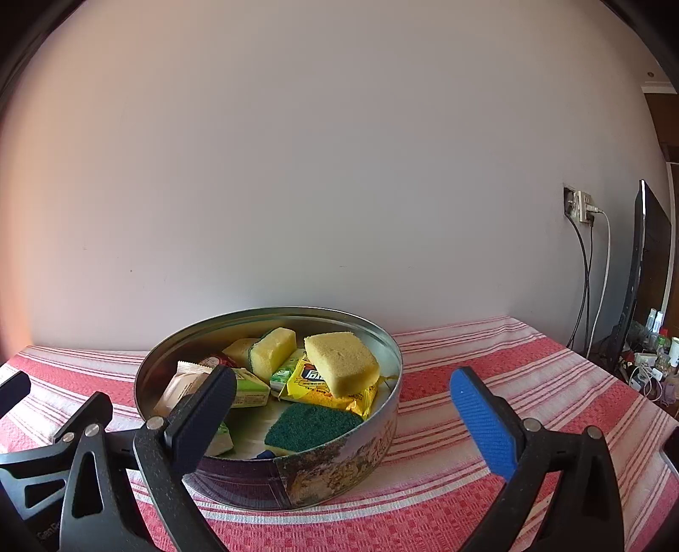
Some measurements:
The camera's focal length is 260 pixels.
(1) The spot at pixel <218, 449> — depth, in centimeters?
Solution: Approx. 16.2 cm
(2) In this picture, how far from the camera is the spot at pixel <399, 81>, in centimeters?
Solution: Approx. 32.2 cm
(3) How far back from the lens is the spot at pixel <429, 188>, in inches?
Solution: Approx. 15.3 in
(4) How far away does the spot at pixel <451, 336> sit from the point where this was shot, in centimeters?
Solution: Approx. 38.4 cm
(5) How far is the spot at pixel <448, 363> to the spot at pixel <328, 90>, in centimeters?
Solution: Approx. 43.2 cm
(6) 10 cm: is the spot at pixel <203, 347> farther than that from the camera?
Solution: Yes
